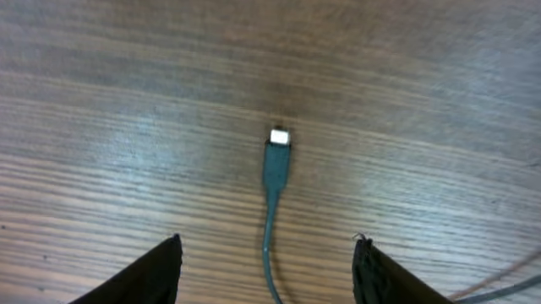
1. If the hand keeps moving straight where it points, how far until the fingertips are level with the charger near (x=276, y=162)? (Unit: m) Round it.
0.05 meters
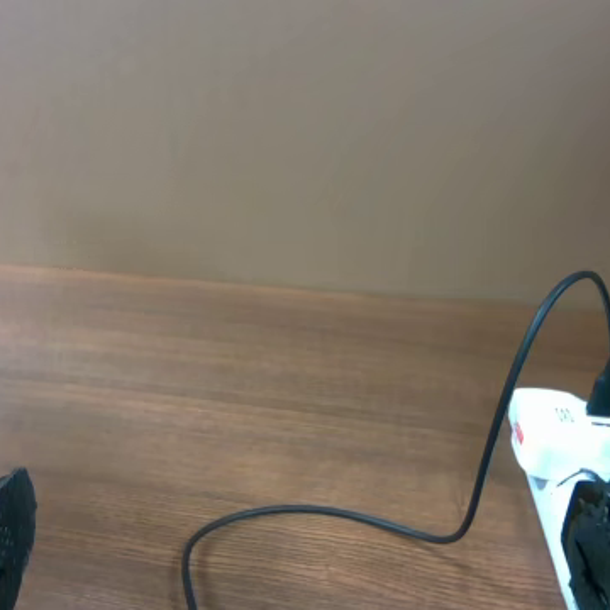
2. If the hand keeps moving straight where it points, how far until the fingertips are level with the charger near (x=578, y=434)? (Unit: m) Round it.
0.20 meters
